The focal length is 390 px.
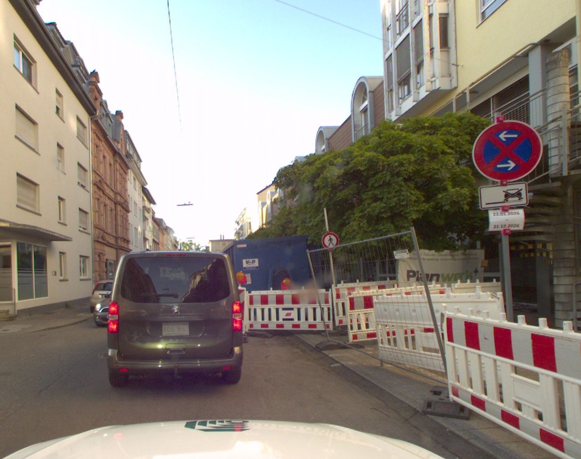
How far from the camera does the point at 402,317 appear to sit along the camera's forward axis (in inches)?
236

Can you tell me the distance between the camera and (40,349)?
7.33m

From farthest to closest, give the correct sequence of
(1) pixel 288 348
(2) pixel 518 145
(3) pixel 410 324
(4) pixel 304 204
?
(4) pixel 304 204, (1) pixel 288 348, (3) pixel 410 324, (2) pixel 518 145

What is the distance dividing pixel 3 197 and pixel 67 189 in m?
7.21

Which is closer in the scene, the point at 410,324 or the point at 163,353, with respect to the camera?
the point at 163,353

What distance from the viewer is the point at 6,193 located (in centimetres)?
1285

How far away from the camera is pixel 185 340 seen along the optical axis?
4.82m

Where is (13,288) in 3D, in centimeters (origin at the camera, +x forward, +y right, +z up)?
(1293, -1044, -211)

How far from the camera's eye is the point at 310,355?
296 inches

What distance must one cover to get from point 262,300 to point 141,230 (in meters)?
39.4

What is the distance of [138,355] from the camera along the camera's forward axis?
182 inches

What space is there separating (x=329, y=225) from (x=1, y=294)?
12178 mm

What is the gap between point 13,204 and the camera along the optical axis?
13.3m

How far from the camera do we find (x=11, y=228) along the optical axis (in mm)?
12582

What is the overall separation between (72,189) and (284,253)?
15.1 m

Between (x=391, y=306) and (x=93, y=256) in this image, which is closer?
(x=391, y=306)

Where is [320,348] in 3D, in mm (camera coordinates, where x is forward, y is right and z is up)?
(7742, 537, -2301)

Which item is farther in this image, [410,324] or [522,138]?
[410,324]

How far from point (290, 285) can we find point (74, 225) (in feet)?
49.4

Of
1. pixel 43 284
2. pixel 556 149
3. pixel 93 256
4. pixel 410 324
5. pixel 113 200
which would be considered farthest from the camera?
pixel 113 200

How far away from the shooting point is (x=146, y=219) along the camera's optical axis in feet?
164

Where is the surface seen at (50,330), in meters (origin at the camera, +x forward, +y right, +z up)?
(10.67, -7.41, -3.03)

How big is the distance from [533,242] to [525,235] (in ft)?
3.22
